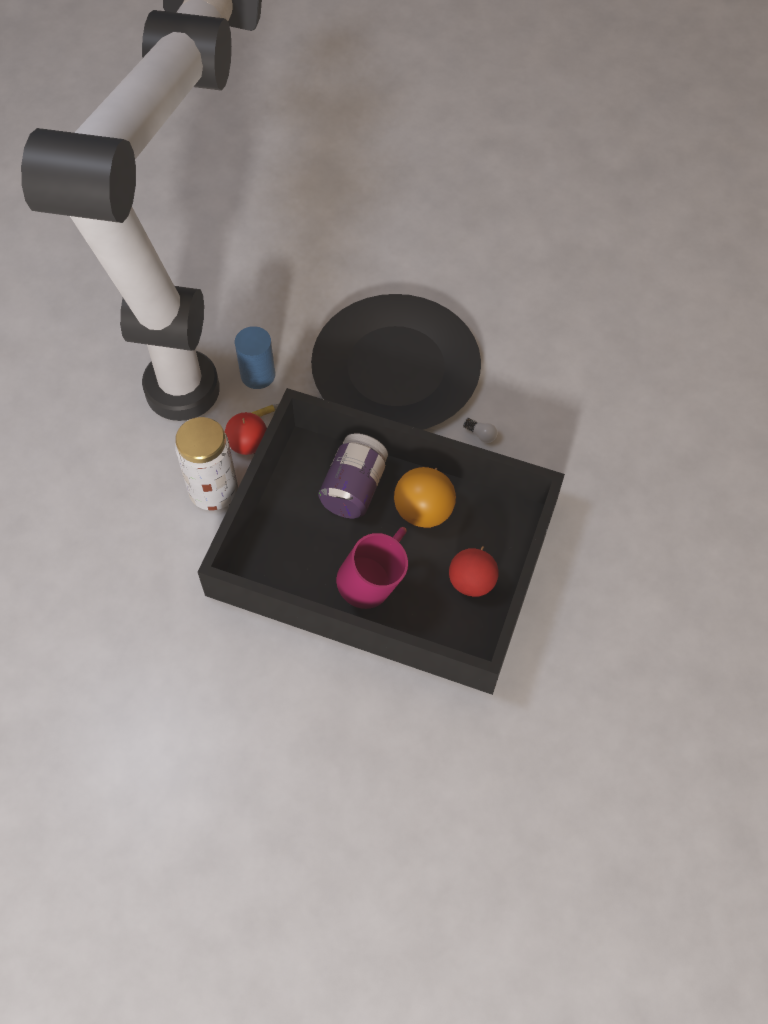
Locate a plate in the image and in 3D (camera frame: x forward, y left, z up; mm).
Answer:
(397, 360), at (1694, -20, 225)

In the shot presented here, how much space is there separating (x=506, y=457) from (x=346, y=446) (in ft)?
0.711

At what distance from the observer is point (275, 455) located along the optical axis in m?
1.587

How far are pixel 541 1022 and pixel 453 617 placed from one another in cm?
49.4

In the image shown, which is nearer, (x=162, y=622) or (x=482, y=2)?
(x=162, y=622)

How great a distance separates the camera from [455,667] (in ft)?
4.652

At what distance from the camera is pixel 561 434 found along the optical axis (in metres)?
1.640

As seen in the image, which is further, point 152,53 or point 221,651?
point 221,651

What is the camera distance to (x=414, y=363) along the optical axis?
66.60 inches

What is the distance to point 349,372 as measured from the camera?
1.683 metres

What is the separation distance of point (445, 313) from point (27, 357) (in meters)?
0.627

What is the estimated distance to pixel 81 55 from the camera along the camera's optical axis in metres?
2.003

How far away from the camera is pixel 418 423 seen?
64.21 inches

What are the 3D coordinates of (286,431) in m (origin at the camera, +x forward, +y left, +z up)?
(1.604, 0.137, 0.113)

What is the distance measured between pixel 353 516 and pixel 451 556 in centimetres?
14.3

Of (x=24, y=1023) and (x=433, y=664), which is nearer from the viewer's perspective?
(x=24, y=1023)

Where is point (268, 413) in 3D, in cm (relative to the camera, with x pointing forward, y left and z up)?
(164.8, 16.7, 14.2)

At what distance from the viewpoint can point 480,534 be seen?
155.9cm

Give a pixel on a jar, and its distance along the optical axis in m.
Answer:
(206,463), 1.469 m
